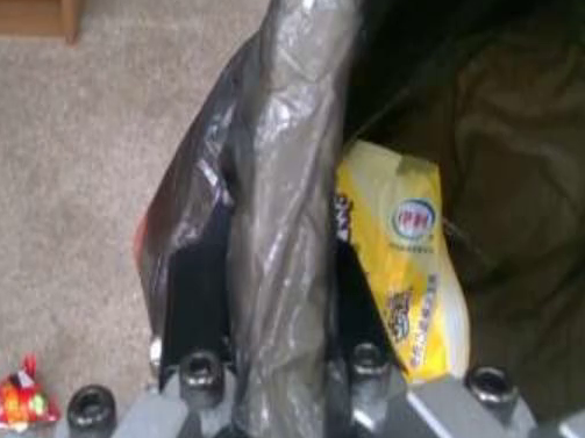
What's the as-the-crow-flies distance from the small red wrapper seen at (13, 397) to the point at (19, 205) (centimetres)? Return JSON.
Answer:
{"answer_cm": 17.3}
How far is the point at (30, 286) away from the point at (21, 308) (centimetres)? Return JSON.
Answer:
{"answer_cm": 2.0}
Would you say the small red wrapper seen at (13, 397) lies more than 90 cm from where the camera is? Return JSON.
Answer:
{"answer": false}
